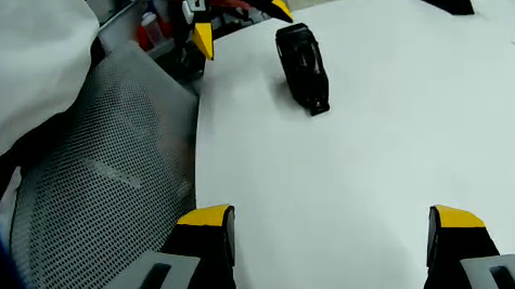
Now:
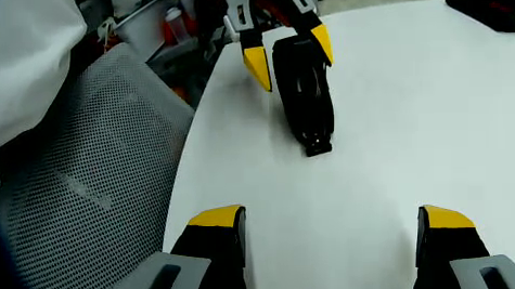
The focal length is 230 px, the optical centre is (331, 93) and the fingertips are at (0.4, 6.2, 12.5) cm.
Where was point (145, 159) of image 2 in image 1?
[165, 143]
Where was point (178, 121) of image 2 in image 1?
[186, 109]
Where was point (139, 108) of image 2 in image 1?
[152, 99]
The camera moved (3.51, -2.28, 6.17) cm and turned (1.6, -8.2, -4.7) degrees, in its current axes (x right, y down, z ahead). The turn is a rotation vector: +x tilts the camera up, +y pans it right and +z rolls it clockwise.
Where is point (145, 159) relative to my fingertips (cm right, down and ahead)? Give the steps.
In image 1: (165, 143)
Lens distortion: too large to triangulate
Depth by eye ≈ 19.2 cm
Right of the camera ≈ -21.4 cm
Down from the camera ≈ 7.7 cm
From the fingertips = (right, down, depth) − fingertips = (-21.4, 7.7, 19.2) − (0.4, 6.2, 12.5) = (-21.8, 1.5, 6.7) cm
If I closed now, would that point be between the fingertips? no
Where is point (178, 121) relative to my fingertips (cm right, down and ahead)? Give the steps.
In image 1: (186, 109)
Lens distortion: too large to triangulate
Depth by eye ≈ 27.0 cm
Right of the camera ≈ -21.6 cm
Down from the camera ≈ 4.0 cm
From the fingertips = (right, down, depth) − fingertips = (-21.6, 4.0, 27.0) − (0.4, 6.2, 12.5) = (-22.0, -2.2, 14.5) cm
If I closed now, would that point be between the fingertips? no
